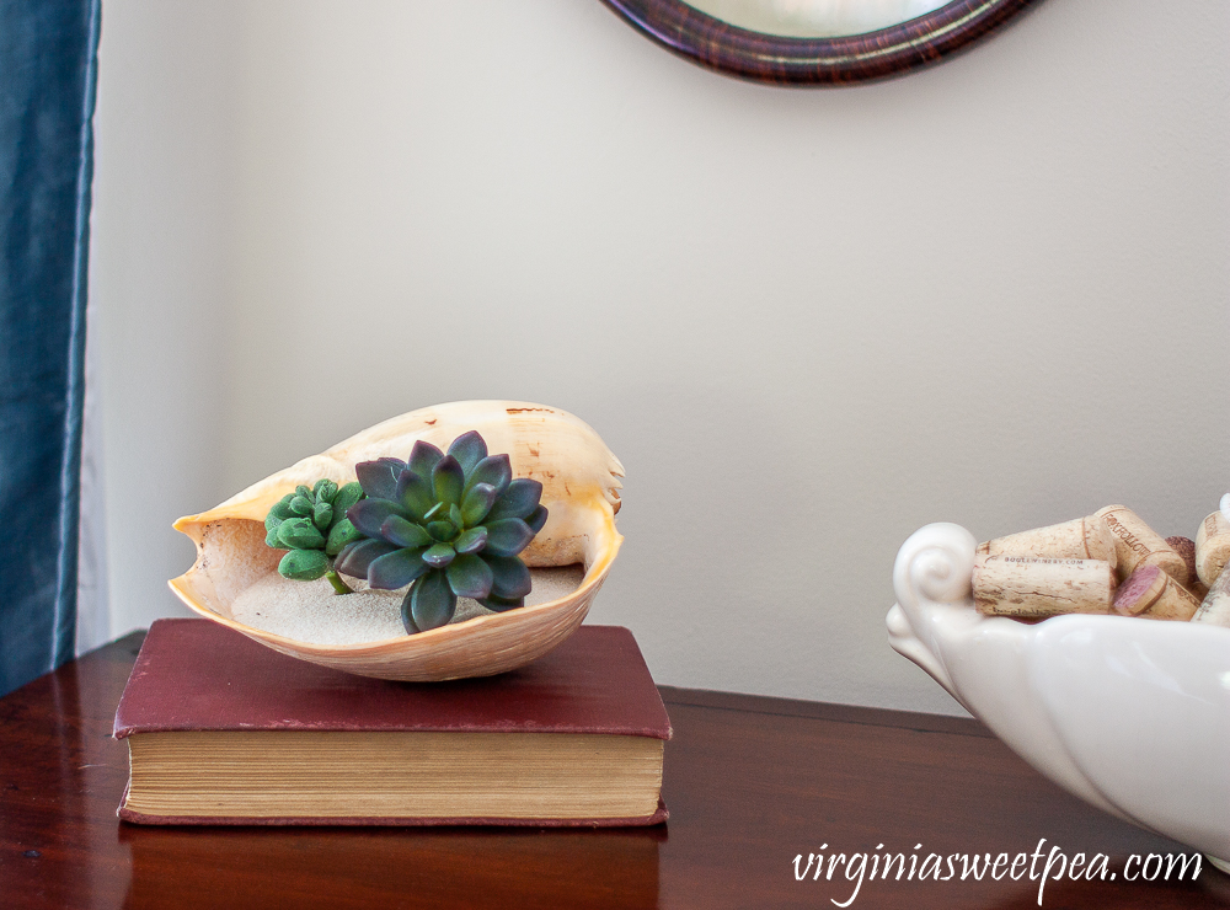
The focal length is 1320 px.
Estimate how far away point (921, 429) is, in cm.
60.4
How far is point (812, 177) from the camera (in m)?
0.604
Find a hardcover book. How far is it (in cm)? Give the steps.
Position in the image: (390, 738)
Edge pixels: (115, 733), (661, 743)
Size in pixels = √((661 - 115)² + (743 - 733)²) = 546 px
Physical size ≈ 18.5 cm
Depth = focal length · physical size / size in pixels = 1320 · 18.5 / 546 = 44.7 cm
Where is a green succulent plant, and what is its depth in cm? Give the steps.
Position in the image: (445, 529)
Edge pixels: (342, 549), (546, 514)
Size in pixels = √((546 - 342)² + (549 - 514)²) = 207 px
Physical size ≈ 6.8 cm
Depth = focal length · physical size / size in pixels = 1320 · 6.8 / 207 = 43.4 cm
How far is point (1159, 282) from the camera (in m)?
0.573
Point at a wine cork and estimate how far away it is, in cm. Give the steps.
Position in the image: (1041, 585)
Edge pixels: (971, 584), (1113, 587)
Size in pixels = √((1113 - 971)² + (587 - 584)²) = 142 px
Physical size ≈ 4.7 cm
Depth = focal length · physical size / size in pixels = 1320 · 4.7 / 142 = 43.7 cm
